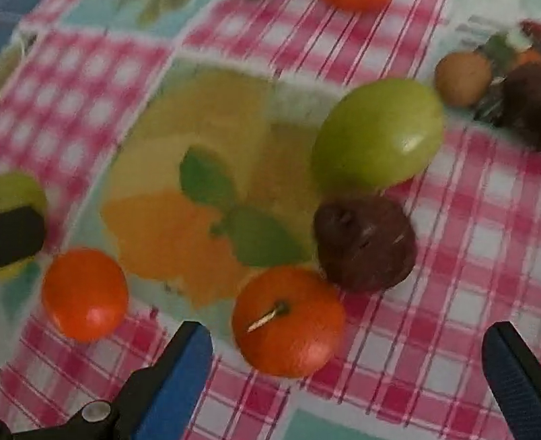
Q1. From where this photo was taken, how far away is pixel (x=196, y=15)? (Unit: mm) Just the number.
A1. 212

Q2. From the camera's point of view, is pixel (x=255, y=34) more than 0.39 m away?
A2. No.

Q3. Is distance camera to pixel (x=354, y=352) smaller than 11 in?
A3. Yes.

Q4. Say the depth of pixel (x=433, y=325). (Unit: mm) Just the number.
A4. 135

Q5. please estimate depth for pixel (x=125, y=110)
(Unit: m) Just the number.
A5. 0.196

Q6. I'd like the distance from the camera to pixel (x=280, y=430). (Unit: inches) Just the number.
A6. 5.2

